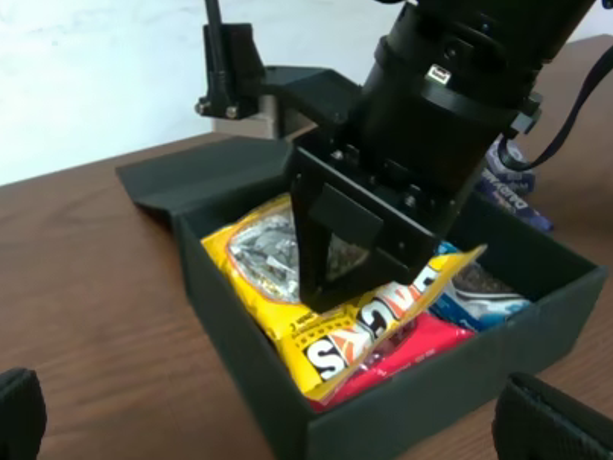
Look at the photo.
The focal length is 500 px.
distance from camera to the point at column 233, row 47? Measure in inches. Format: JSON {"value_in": 8.3}
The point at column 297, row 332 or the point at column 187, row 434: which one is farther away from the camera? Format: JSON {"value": "point at column 187, row 434"}
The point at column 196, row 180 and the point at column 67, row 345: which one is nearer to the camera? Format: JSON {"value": "point at column 67, row 345"}
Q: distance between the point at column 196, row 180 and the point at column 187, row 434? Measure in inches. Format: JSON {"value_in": 11.7}
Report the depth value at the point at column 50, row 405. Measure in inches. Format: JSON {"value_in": 11.8}
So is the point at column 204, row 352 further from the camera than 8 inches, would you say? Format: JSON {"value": true}
